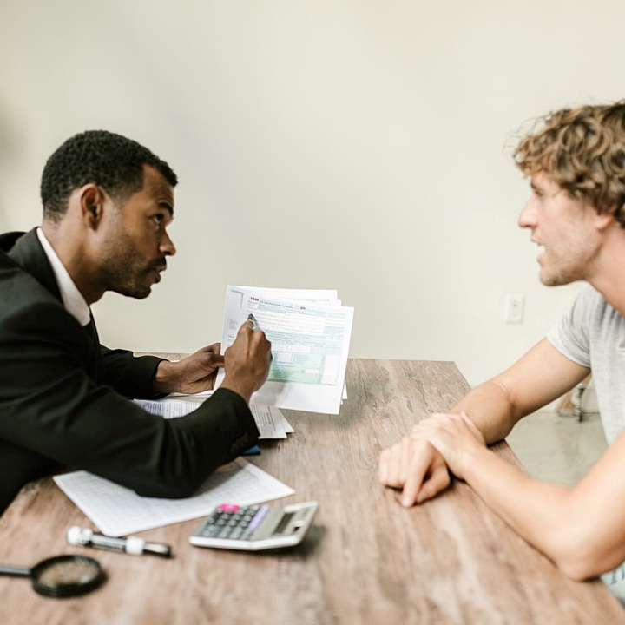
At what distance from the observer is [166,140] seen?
3139 mm

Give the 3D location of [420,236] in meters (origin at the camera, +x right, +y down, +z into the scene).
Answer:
(0.48, -0.34, 3.30)

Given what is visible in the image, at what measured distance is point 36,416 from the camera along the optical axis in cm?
115

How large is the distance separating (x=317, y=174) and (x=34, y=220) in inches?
48.5

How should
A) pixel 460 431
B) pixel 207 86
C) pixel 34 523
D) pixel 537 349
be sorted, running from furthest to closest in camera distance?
1. pixel 207 86
2. pixel 537 349
3. pixel 460 431
4. pixel 34 523

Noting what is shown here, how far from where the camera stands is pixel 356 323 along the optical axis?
339 cm

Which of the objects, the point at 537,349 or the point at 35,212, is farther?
the point at 35,212

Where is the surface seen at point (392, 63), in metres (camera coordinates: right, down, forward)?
(0.34, -1.04, 3.12)

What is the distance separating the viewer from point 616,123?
1311 mm

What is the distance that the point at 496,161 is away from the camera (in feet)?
10.6

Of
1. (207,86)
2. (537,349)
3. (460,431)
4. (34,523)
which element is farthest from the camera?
(207,86)

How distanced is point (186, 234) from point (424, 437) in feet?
7.00

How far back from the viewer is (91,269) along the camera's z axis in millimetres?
1442

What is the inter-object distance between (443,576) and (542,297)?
8.62ft

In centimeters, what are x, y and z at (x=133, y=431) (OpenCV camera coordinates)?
(-28, 19, 117)

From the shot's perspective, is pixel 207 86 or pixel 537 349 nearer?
pixel 537 349

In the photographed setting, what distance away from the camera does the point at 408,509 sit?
1.16 metres

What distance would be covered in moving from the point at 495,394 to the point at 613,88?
2231mm

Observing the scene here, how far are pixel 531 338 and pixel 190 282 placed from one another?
159 centimetres

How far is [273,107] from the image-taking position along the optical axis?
3.13 meters

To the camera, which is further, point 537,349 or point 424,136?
point 424,136

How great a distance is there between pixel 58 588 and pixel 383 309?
257cm

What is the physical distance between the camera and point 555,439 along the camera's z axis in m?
3.31
